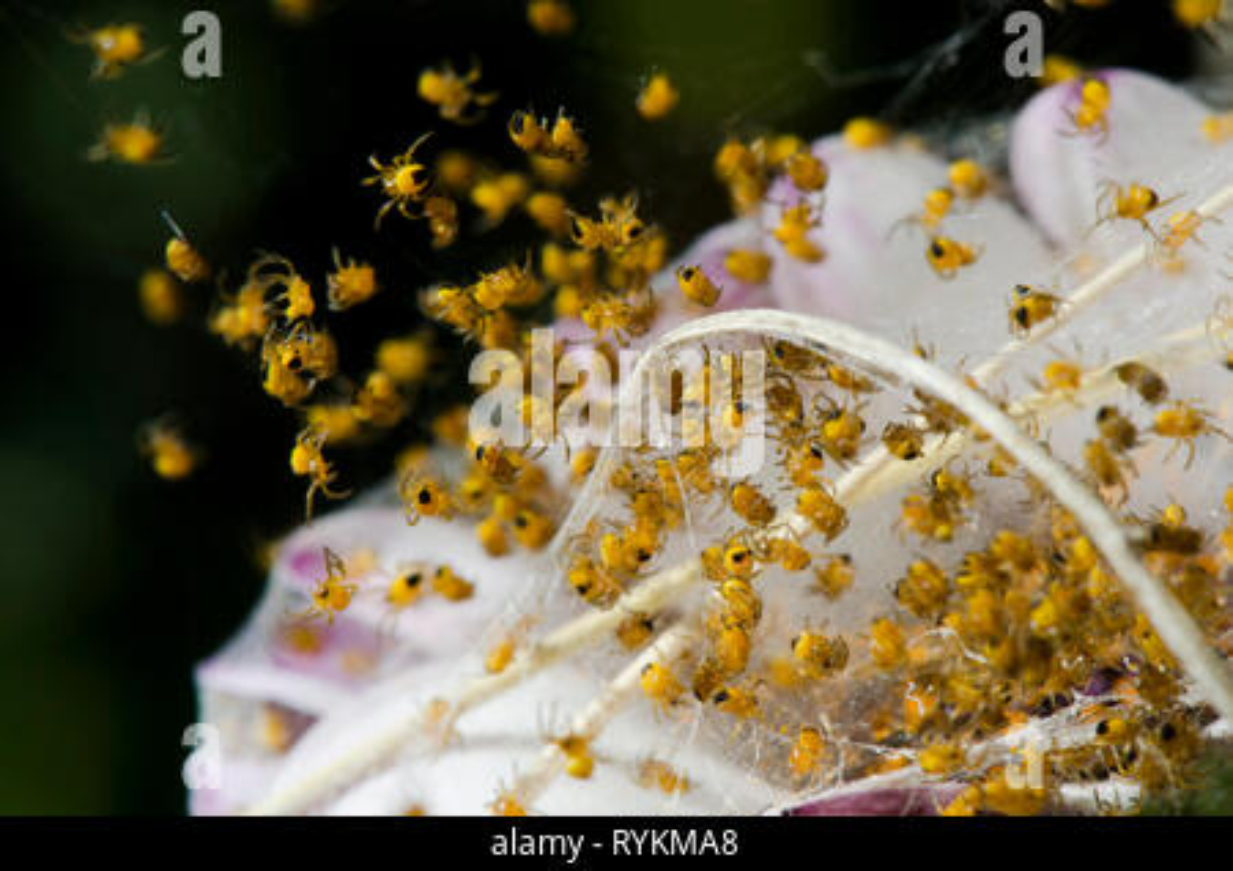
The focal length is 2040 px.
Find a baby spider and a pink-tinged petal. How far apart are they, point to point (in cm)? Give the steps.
Baby spider: pixel (401, 182), depth ≈ 6.0 cm
Pink-tinged petal: pixel (524, 743), depth ≈ 6.1 cm
Difference across the image ≈ 1.7 cm
Depth difference = 6.1 − 6.0 = 0.1 cm
Distance = √(difference across the image² + depth difference²) = √(1.7² + 0.1²) = 1.7 cm
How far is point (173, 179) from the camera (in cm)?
6.9
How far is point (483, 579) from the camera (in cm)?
6.4
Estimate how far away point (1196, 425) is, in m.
0.05
